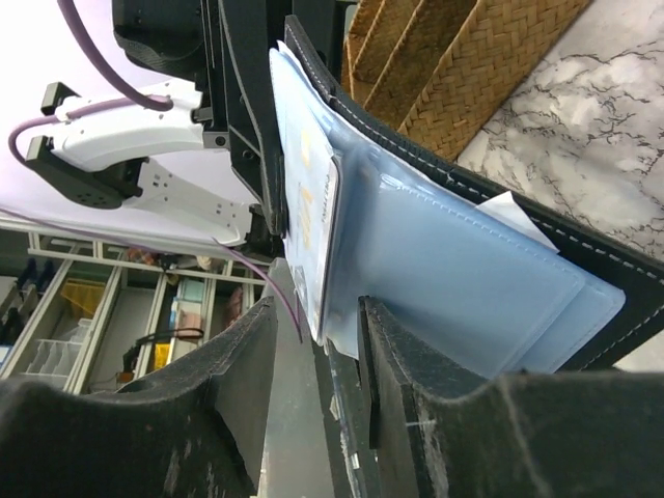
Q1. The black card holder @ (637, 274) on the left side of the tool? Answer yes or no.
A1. no

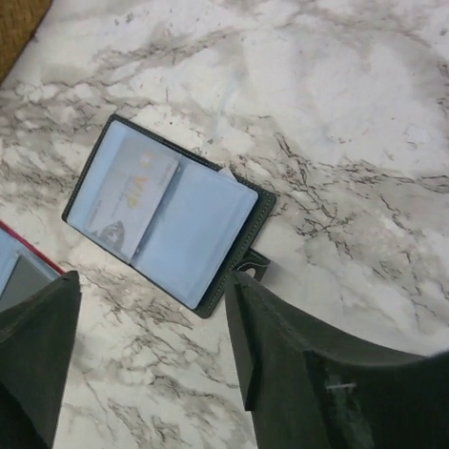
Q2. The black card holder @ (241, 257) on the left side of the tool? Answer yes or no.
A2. no

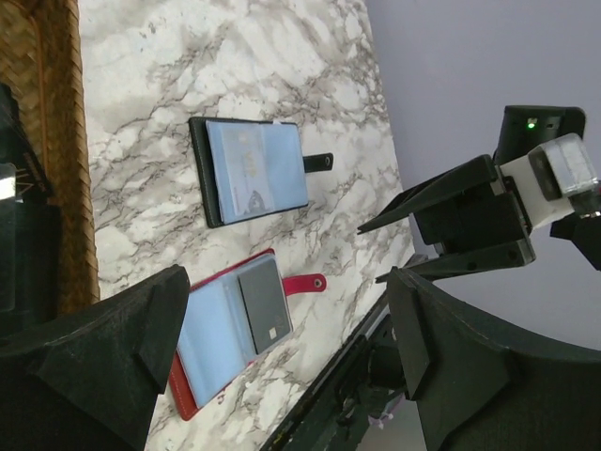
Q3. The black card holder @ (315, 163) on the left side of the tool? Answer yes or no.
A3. no

